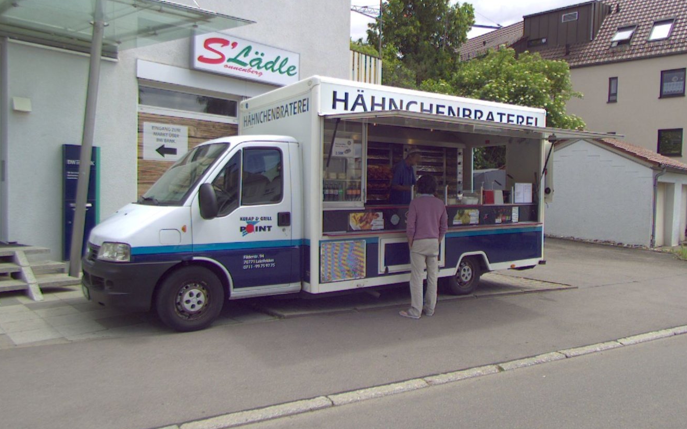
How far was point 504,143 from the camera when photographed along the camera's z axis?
865 cm

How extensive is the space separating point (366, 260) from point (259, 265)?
4.47 ft

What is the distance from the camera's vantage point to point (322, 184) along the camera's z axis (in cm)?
653

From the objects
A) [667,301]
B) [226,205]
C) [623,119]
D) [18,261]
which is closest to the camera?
[226,205]

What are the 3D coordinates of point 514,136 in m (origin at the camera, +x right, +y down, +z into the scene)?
(2.89, -1.26, 8.49)

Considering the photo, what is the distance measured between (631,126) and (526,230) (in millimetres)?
21442

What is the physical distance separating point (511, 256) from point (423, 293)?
84.4 inches

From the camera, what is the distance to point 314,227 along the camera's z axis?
592cm

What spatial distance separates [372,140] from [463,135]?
1.85m

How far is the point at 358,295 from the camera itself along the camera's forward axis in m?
6.91

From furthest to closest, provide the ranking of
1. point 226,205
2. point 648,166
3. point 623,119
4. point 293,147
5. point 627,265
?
1. point 623,119
2. point 648,166
3. point 627,265
4. point 293,147
5. point 226,205

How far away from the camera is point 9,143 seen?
25.4 feet

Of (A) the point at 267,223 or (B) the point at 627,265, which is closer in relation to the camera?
(A) the point at 267,223

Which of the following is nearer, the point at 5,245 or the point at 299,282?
the point at 299,282

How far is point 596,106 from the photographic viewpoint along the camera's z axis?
26.6 metres

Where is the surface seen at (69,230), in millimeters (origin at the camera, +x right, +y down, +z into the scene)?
(-3821, 212, 7321)

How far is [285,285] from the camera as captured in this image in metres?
6.01

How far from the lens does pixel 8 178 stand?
7809 millimetres

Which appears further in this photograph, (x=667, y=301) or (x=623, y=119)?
(x=623, y=119)

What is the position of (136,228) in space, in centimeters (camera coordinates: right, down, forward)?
(-203, 13, 510)

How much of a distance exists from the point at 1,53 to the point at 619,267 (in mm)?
11517

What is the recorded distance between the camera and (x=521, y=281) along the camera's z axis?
851 centimetres

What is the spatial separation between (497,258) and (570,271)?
2983 mm
